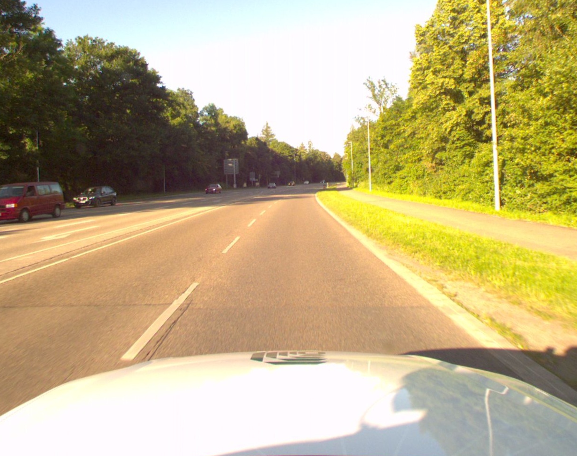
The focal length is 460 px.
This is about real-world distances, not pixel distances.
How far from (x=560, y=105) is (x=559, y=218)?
3.35 meters

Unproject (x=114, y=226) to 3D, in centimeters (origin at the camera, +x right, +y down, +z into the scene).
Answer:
(-648, -10, 1697)

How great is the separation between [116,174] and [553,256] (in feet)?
191

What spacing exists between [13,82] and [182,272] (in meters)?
32.3

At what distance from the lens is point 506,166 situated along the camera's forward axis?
752 inches

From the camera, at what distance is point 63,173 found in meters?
64.0

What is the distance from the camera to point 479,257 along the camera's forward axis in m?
8.69

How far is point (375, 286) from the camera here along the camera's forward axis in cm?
693

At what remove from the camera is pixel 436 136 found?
2797 cm

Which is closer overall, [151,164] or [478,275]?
[478,275]

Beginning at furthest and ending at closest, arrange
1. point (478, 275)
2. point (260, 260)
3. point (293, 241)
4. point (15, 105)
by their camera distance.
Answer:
point (15, 105) > point (293, 241) > point (260, 260) > point (478, 275)

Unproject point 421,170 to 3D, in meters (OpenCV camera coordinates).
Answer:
(10.85, -4.70, 37.38)

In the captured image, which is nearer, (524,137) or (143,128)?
(524,137)

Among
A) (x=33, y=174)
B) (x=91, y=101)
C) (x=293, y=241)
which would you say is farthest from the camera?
(x=91, y=101)

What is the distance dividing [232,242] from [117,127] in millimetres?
39582

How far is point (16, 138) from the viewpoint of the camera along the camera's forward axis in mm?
37782

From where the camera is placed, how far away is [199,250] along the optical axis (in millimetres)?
10399

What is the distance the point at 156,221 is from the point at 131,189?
47842 mm

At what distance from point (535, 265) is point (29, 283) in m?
8.14

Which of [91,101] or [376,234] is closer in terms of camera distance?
[376,234]

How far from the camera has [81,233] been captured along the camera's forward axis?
1482cm

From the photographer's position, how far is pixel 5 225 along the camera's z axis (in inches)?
790

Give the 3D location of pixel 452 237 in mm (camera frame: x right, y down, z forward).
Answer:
(4092, 210, 11619)
